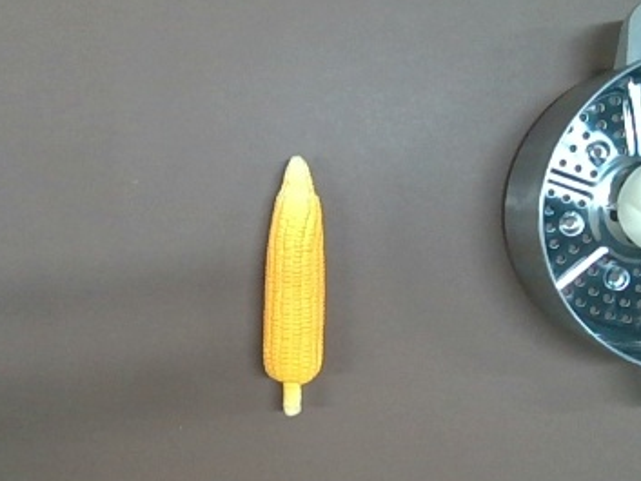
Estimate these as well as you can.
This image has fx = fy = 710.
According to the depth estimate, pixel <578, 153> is 60.3 cm from the camera.
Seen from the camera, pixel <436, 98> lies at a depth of 59.0 cm.
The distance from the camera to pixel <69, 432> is 58.9 cm.
